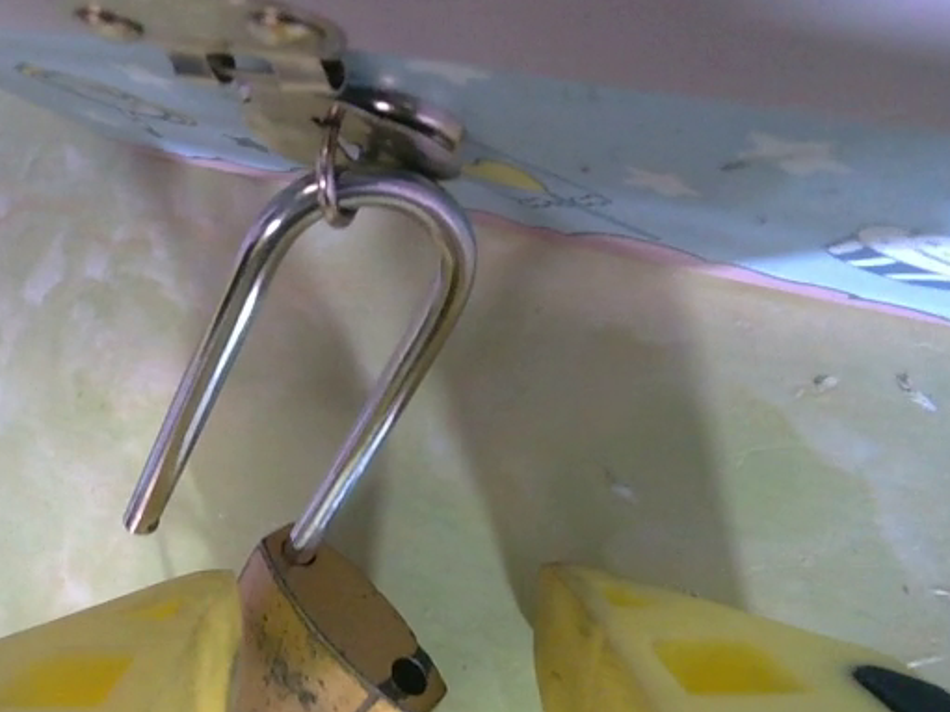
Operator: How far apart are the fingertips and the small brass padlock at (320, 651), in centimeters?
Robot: 1.1 cm
